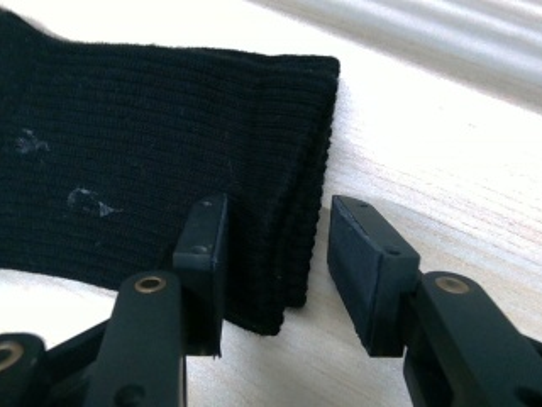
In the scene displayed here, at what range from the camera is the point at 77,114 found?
0.342ft

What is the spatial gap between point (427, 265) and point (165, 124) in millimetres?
86

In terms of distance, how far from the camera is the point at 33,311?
0.122m

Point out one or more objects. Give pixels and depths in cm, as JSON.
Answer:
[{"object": "ribbed cuff", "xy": [287, 211], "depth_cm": 9.2}]

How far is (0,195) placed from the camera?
0.106 meters

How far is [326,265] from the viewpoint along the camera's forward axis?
9.8cm

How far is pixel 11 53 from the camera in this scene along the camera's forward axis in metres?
0.112

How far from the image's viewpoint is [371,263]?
72 mm

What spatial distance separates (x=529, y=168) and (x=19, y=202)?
5.90 inches

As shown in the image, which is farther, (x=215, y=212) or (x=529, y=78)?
(x=529, y=78)

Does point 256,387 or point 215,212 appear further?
point 256,387

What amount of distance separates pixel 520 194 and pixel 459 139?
0.023 metres

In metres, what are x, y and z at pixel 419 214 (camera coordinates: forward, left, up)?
(0.113, -0.044, -0.003)

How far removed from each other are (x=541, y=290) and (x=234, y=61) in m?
0.107

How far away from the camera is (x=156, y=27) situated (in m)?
0.124

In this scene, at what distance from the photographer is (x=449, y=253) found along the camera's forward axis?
0.365ft

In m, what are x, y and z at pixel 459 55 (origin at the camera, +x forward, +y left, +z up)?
(0.114, -0.057, 0.045)

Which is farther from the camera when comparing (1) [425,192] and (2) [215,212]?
(1) [425,192]
